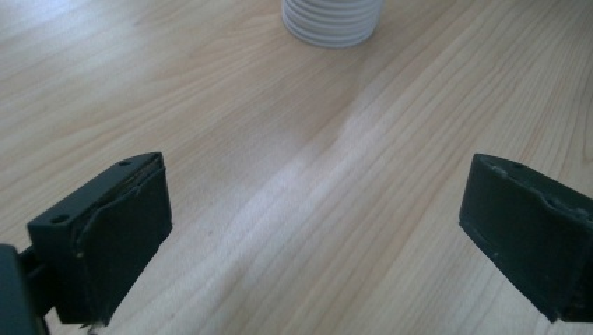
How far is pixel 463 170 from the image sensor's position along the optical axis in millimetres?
175

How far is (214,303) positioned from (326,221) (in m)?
0.066

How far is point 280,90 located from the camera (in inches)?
7.76

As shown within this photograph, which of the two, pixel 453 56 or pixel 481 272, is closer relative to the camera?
pixel 481 272

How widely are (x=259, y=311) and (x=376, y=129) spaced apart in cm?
12.1

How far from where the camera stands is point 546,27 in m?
0.239

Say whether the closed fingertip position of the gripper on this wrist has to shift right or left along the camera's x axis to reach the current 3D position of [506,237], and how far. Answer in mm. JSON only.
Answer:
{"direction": "right", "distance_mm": 44}

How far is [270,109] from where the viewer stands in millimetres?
189

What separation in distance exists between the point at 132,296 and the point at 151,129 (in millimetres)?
93

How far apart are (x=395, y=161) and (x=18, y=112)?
0.226 metres

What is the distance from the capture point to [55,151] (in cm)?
17.0

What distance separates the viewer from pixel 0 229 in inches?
5.87

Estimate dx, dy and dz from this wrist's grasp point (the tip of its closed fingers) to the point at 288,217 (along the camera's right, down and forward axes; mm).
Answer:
(-14, 24, 46)

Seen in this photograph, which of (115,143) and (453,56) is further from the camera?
(453,56)

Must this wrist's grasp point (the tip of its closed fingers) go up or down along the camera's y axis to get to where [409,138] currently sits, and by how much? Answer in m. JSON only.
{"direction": "up", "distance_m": 0.019}

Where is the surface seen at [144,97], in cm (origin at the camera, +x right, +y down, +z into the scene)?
(-9.5, -4.5, 19.0)

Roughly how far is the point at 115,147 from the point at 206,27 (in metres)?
0.111

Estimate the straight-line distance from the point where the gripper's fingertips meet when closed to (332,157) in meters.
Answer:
0.065

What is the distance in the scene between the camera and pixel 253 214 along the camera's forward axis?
15.8 centimetres

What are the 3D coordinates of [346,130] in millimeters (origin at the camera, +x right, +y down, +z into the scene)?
(30, -23, 185)

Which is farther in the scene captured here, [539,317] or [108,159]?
[108,159]

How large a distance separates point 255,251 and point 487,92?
18.4 cm

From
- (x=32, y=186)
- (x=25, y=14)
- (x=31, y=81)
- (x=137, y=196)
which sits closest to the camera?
(x=137, y=196)

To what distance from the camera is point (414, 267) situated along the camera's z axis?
0.488 ft

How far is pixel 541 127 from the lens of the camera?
0.631ft

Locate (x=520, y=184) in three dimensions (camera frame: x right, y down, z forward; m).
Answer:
(0.054, 0.004, 0.073)

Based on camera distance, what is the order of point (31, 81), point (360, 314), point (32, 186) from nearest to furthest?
point (360, 314) → point (32, 186) → point (31, 81)
